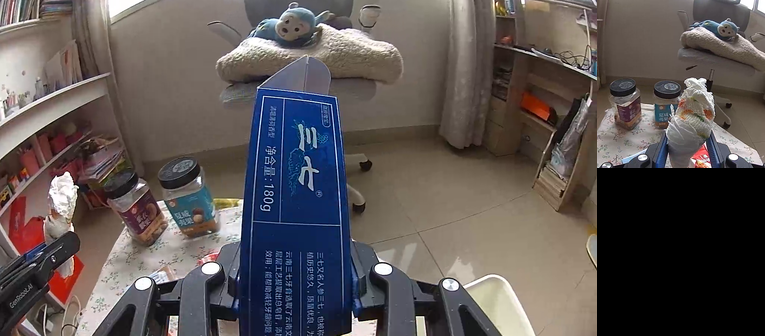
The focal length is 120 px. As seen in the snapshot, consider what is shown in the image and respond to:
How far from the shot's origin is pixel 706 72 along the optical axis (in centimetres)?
133.6

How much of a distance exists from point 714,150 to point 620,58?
1.349 metres

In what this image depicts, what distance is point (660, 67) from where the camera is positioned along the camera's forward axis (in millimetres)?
1288

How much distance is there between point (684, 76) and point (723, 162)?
128.5 cm

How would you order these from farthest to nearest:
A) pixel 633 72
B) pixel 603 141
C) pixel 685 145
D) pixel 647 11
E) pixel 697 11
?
pixel 633 72 → pixel 647 11 → pixel 697 11 → pixel 603 141 → pixel 685 145

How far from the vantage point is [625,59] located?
3.974 feet

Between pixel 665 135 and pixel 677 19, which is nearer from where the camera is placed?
pixel 665 135

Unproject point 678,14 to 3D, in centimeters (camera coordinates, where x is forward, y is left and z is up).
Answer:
(74.2, 2.5, 47.5)

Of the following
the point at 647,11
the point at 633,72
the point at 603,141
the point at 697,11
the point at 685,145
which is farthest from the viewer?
the point at 633,72

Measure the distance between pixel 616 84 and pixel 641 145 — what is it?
22.1 centimetres

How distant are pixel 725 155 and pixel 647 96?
113.2cm

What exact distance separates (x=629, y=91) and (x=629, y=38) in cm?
97.2

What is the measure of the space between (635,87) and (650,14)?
3.194ft

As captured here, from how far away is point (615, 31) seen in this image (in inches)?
42.25

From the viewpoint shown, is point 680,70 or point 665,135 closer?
point 665,135

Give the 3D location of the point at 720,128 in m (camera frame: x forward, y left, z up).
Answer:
(0.523, -0.184, -0.202)

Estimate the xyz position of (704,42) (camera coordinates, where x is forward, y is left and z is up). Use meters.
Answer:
(0.634, -0.124, 0.224)

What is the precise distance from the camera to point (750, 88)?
1.420 metres

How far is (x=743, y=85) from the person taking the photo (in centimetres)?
140.3

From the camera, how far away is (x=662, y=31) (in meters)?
1.135

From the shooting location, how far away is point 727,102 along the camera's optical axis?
3.659 ft

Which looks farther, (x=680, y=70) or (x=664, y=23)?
(x=680, y=70)

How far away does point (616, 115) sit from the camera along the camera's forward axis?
39.9 centimetres
